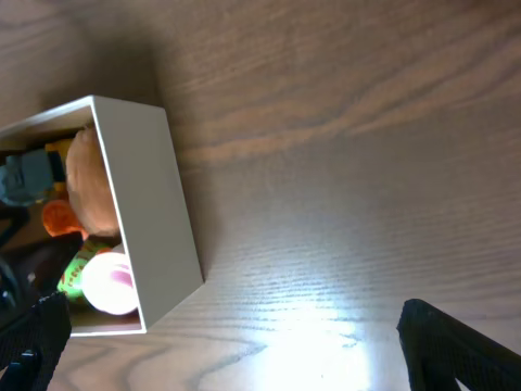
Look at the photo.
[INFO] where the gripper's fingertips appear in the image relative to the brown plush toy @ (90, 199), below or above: Below
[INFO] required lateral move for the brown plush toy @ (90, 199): Left
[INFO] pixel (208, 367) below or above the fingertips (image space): Below
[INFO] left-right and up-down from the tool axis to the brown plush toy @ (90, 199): 11.9 cm to the left, 5.5 cm down
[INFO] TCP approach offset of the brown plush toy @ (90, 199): 19.3 cm
